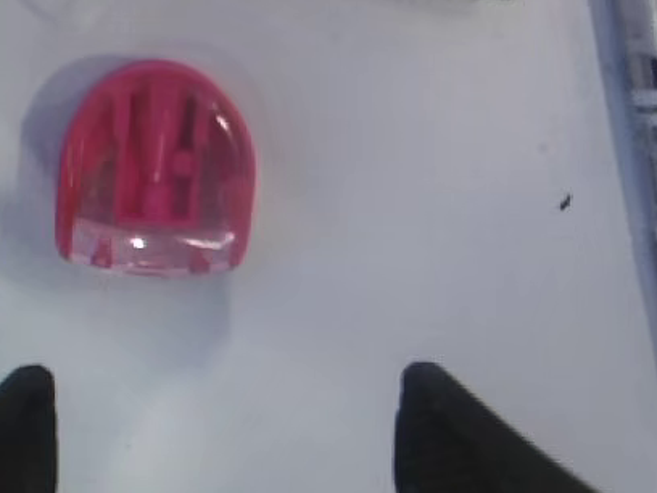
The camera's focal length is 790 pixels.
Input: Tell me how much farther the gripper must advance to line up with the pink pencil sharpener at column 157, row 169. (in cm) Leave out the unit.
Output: 3.5
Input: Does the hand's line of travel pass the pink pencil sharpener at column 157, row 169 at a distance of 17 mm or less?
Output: no
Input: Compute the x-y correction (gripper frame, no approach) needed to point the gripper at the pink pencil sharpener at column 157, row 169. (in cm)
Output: 1.3 to the left and 2.8 up
